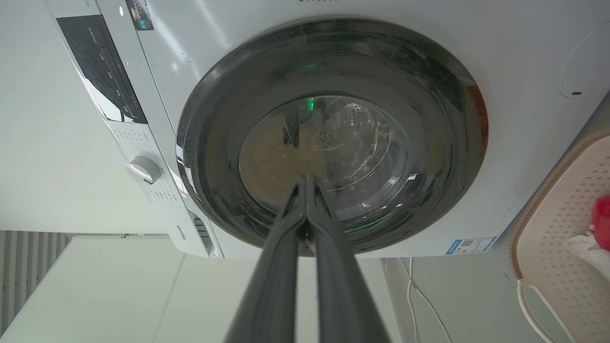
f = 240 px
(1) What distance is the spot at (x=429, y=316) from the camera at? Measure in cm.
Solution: 96.5
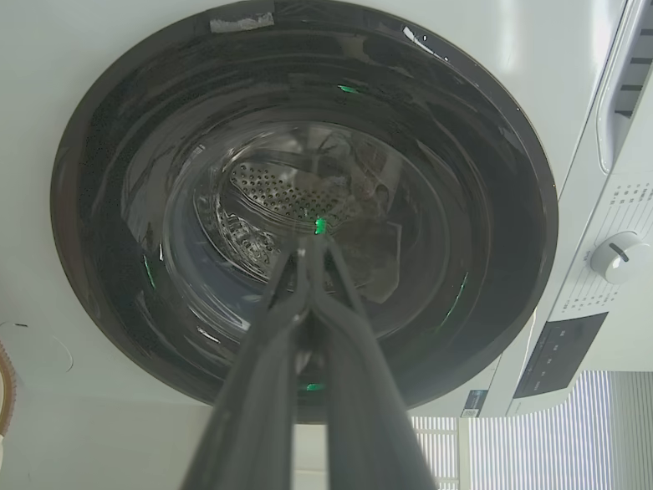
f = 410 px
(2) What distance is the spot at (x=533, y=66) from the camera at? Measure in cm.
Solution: 33.2
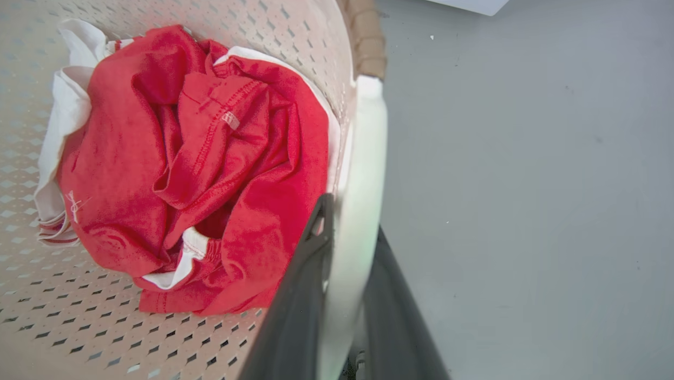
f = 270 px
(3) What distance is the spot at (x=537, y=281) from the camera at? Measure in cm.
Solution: 24.6
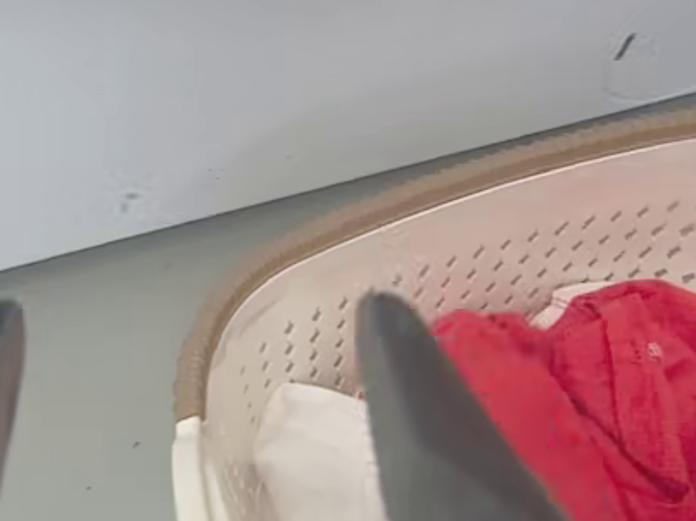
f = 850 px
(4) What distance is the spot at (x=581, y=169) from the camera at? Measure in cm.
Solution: 37.3
